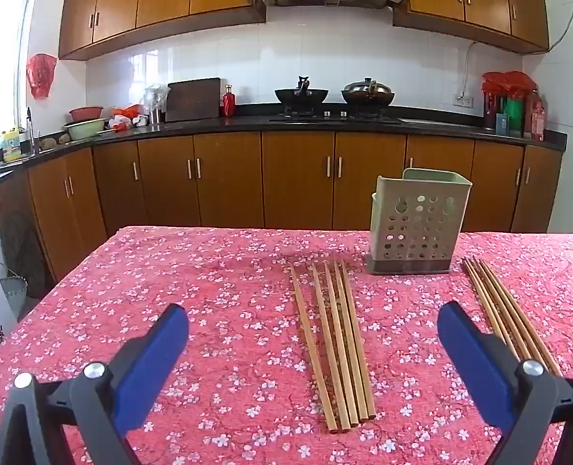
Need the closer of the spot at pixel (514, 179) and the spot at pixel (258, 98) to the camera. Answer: The spot at pixel (514, 179)
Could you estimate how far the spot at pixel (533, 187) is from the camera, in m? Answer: Approx. 1.41 m
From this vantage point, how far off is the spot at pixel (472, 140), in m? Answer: Approx. 1.37 m
